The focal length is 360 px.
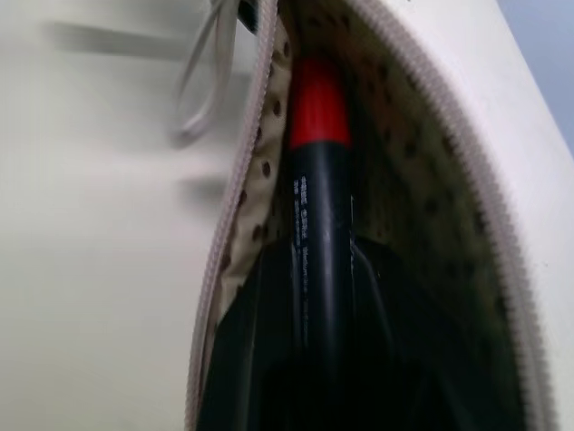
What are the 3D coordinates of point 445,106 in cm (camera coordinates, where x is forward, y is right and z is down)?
(6.7, 3.0, -2.0)

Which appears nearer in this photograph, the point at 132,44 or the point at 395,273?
the point at 395,273

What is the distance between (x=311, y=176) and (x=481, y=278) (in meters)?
0.040

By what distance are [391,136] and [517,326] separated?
46mm

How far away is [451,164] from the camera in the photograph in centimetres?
6.8

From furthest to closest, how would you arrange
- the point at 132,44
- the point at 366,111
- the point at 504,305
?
the point at 132,44, the point at 366,111, the point at 504,305

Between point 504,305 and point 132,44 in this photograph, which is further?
point 132,44

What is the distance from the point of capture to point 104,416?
11.4 cm

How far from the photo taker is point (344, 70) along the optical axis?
0.088 meters

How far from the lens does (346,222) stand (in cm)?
8.1

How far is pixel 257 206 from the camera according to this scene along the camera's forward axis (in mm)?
84

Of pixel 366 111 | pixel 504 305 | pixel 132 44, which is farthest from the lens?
pixel 132 44

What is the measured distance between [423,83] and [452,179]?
0.74 inches

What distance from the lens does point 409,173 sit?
0.266 feet

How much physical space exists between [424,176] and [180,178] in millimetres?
113

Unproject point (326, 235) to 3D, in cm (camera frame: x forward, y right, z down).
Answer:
(7.8, 0.9, 0.4)

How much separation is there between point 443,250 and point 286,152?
43 millimetres

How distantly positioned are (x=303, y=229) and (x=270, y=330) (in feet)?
0.087

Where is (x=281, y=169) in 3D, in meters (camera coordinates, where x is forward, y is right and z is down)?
(0.091, -0.001, -0.012)

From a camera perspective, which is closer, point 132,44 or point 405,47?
point 405,47

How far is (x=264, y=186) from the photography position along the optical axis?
0.085m

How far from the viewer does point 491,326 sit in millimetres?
65

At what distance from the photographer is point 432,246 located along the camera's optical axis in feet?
0.256
